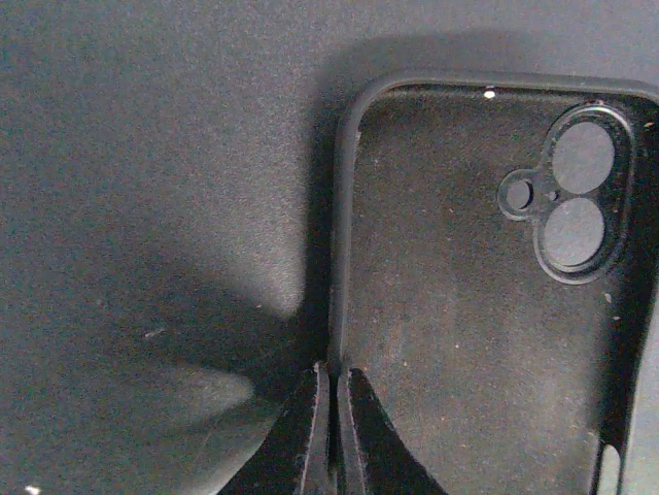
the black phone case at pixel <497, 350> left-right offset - 1.7 in right
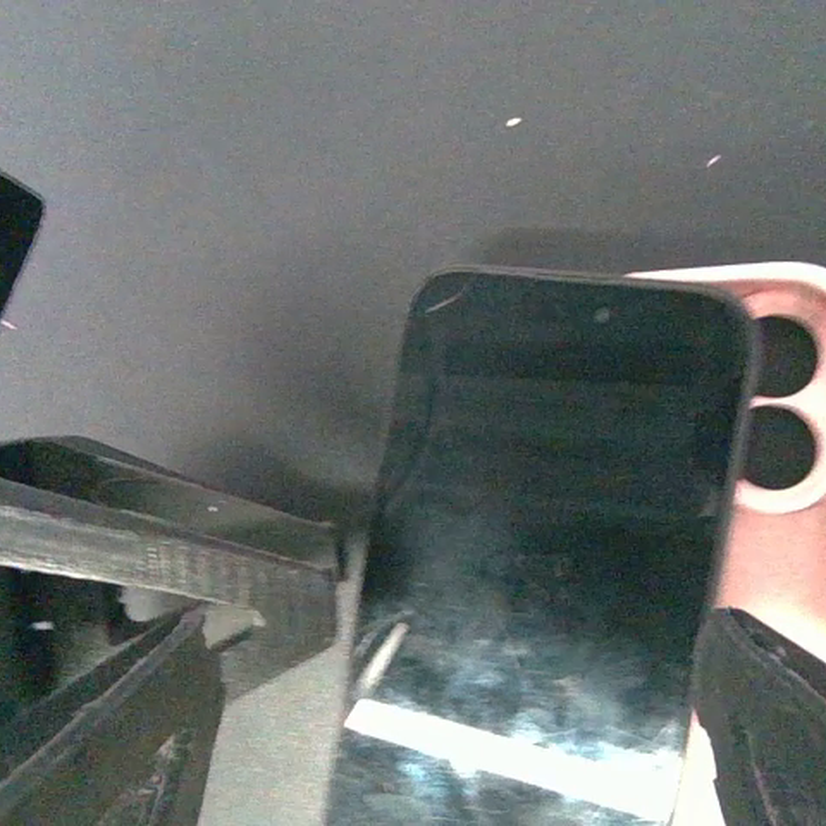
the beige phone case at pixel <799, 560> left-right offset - 2.6 in right
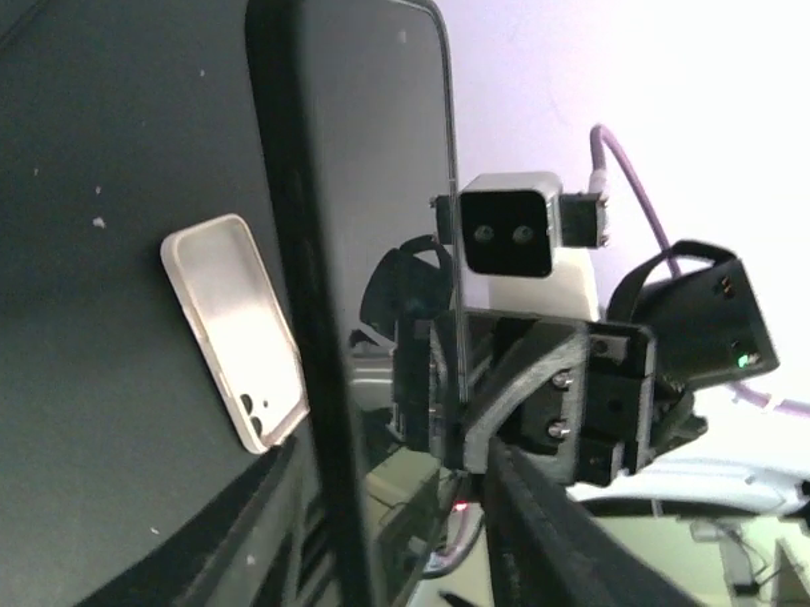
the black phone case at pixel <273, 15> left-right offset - 0.8 in left
